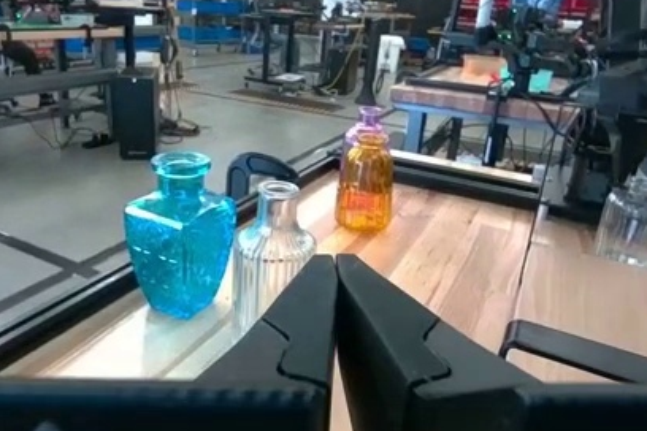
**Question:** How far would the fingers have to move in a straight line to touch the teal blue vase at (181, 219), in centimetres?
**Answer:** Estimated at 29.0 centimetres.

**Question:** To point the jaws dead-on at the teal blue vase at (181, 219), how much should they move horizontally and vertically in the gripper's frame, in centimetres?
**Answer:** The gripper should go 9.4 centimetres to the left and 9.7 centimetres down.

